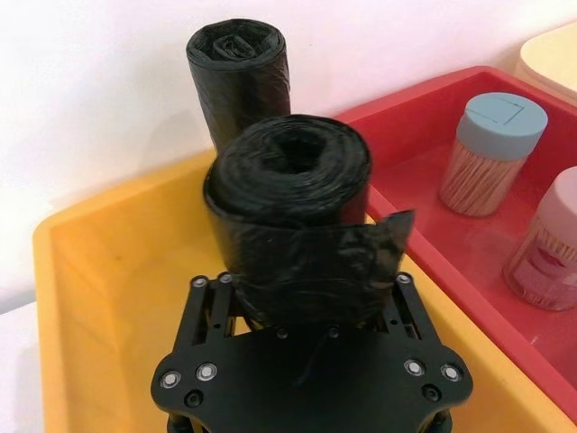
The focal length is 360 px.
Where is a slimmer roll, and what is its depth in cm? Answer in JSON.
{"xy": [240, 68], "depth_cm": 14.0}
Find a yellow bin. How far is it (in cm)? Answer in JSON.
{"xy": [98, 271], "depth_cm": 25.5}
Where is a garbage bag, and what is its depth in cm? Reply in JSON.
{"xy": [289, 198], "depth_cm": 9.0}
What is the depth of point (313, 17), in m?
0.227
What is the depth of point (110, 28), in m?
0.184
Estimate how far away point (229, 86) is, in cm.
14.5
